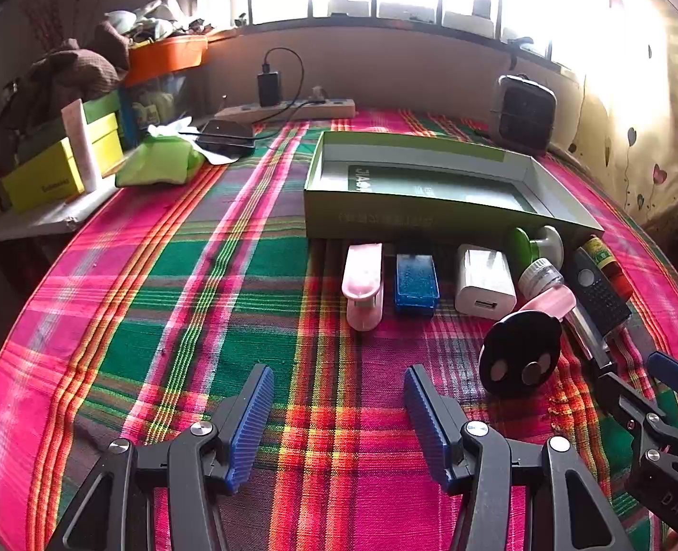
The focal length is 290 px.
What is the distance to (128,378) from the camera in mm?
116

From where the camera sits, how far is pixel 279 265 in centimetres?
17.7

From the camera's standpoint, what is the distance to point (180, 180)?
0.268 meters

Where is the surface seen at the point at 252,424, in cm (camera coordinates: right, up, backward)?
(-2.8, -4.8, -8.3)

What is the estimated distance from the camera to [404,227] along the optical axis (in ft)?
0.596

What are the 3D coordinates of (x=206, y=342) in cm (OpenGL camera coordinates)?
(-6.7, -3.3, -13.5)

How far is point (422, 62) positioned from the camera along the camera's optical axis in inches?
19.56

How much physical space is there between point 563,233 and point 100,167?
0.625 meters

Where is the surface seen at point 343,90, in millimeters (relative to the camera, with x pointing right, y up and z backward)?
(11, 411, -558)

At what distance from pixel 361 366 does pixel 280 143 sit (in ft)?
1.063

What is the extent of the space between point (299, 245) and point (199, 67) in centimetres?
62.1

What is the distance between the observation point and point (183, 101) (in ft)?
1.645

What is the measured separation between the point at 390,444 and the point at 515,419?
6.0 centimetres

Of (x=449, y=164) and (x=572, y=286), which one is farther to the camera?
(x=449, y=164)

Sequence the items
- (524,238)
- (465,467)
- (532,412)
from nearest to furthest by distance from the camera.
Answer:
(465,467), (532,412), (524,238)

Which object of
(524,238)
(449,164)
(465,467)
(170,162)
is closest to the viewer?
(465,467)

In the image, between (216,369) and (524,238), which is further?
(524,238)

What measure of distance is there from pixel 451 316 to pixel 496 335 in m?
0.041

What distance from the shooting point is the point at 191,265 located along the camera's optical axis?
7.04 inches

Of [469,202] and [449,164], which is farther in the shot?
[449,164]

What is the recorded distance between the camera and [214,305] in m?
0.153

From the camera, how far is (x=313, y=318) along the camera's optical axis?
0.148 metres

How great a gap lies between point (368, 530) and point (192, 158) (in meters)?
0.331
